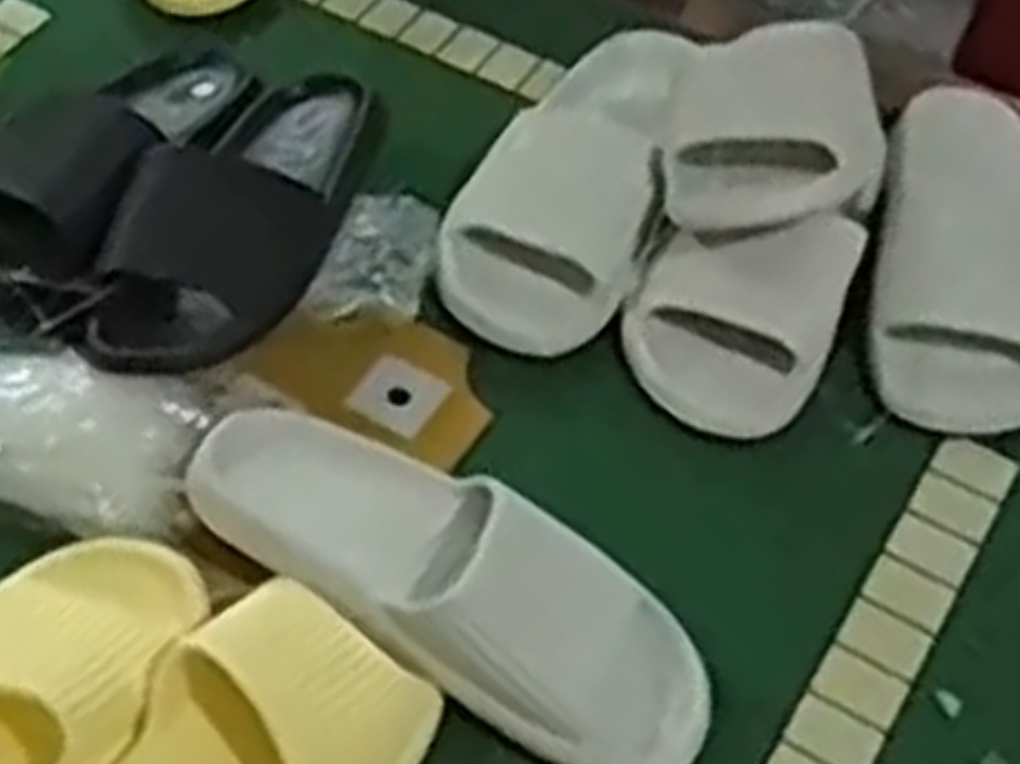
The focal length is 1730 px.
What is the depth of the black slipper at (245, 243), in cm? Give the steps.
Edges: (302, 80), (187, 374)
Physical span across the view: about 17.9 cm
Apparent span = sqrt((302 - 187)^2 + (374 - 80)^2) = 316 px
Depth = focal length * physical span / apparent span = 1730 * 17.9 / 316 = 98.0 cm
